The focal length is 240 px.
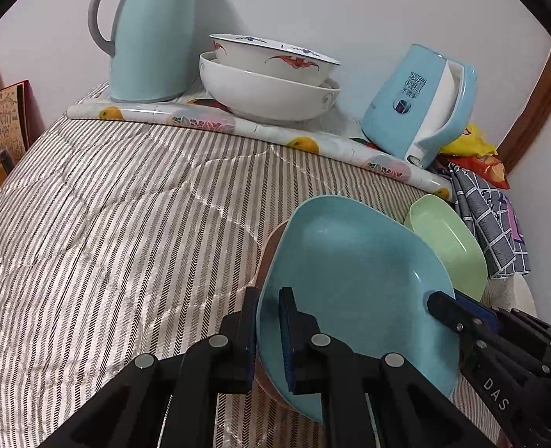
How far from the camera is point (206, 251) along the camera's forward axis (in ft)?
0.57

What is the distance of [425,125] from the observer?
0.28m

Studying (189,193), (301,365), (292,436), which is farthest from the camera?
(189,193)

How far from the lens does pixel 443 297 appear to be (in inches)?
5.32

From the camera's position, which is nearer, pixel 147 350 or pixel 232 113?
pixel 147 350

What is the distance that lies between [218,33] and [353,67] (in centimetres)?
24.8

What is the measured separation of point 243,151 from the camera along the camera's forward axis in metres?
0.26

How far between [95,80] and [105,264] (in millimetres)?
436

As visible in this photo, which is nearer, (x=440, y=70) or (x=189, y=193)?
(x=189, y=193)

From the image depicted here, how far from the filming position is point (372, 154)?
0.940ft

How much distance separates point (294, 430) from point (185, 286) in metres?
0.12

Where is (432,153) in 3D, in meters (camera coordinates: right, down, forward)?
(0.261, -0.119, 0.325)

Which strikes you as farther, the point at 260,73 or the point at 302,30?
the point at 302,30

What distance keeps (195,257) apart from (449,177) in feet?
1.31

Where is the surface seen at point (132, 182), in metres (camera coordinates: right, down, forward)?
(-0.131, -0.039, 0.191)

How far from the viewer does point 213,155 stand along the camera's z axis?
0.24 m

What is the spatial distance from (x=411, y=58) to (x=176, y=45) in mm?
340

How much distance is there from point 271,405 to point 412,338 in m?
0.11

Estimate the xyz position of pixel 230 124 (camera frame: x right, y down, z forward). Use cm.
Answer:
(-5.0, -11.3, 25.1)

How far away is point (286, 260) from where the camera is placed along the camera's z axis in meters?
0.14

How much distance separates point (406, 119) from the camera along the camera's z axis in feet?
0.97

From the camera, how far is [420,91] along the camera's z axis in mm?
263

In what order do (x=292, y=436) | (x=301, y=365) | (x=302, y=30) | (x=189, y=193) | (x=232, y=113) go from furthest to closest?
(x=302, y=30) → (x=232, y=113) → (x=189, y=193) → (x=292, y=436) → (x=301, y=365)
